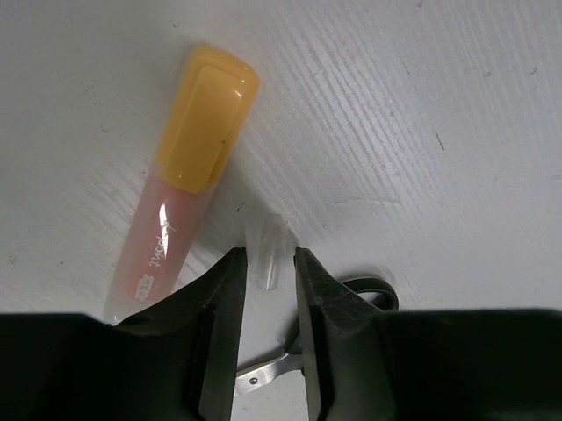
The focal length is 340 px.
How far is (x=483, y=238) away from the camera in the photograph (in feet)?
0.548

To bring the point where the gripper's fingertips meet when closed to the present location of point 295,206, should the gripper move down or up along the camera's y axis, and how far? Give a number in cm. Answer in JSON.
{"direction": "up", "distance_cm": 2.0}

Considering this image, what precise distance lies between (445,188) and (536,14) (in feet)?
0.228

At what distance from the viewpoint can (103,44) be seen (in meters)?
0.106

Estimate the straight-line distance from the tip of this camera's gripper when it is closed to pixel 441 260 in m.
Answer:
0.086

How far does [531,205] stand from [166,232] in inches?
6.55

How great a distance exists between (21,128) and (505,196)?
196mm

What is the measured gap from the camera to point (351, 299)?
0.087 metres

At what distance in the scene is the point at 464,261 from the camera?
0.172 meters

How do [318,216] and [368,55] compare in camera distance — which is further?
[318,216]

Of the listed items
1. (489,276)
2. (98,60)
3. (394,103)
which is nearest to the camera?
(98,60)

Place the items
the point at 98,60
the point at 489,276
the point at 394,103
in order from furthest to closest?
1. the point at 489,276
2. the point at 394,103
3. the point at 98,60

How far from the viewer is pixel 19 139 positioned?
11.4 centimetres

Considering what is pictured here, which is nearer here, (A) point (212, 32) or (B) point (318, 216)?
(A) point (212, 32)

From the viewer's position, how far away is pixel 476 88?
5.19 inches

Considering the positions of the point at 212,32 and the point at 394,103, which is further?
the point at 394,103

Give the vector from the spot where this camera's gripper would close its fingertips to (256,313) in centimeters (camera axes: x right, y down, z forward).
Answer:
(-0.7, 3.1, 1.6)

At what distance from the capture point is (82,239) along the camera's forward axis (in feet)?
0.440

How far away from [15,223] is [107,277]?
39mm

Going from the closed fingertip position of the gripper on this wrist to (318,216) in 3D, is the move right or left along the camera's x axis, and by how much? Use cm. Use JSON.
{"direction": "right", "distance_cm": 2.1}

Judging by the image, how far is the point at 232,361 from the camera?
0.108 m

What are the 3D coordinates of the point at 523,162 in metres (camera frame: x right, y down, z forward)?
(0.107, -0.023, 0.151)

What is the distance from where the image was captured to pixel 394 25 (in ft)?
0.384

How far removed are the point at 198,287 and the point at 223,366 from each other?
22 mm

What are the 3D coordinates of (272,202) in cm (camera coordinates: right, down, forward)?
(-0.4, -0.5, 14.0)

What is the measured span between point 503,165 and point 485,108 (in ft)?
0.098

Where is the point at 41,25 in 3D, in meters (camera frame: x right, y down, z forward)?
(-0.072, -0.057, 0.102)
